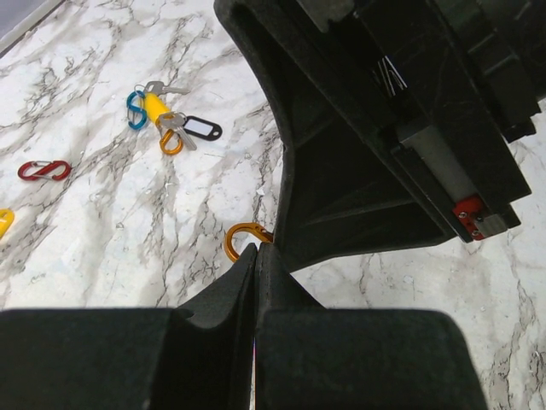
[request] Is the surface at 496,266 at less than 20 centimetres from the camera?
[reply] No
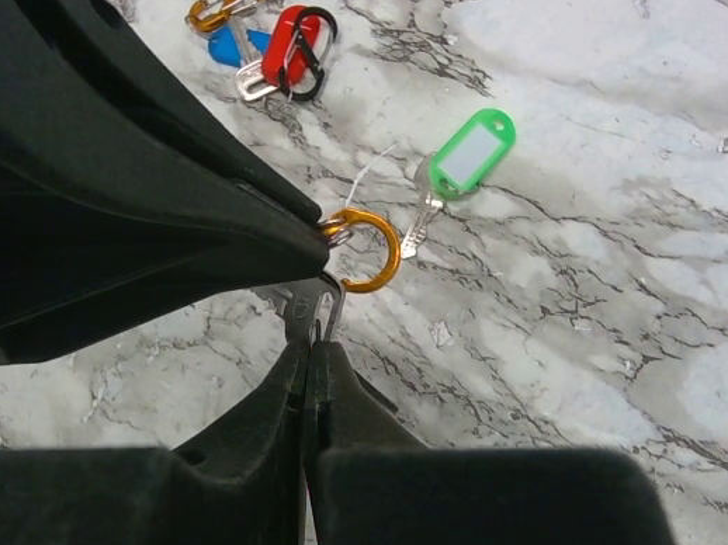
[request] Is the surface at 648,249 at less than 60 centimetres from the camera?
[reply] Yes
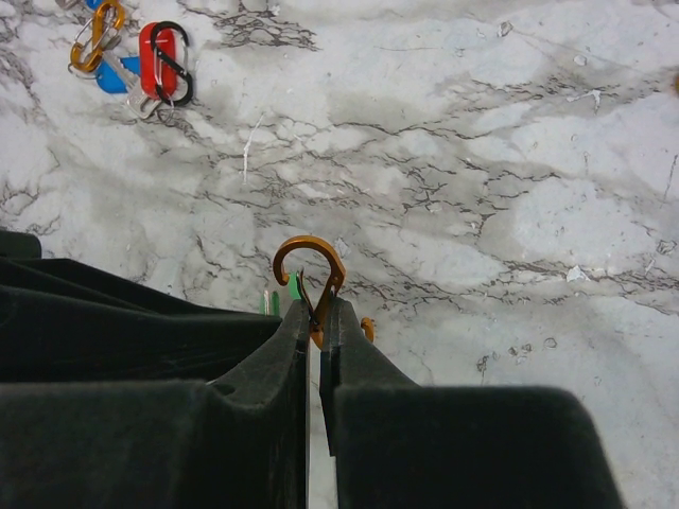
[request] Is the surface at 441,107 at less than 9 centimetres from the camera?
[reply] No
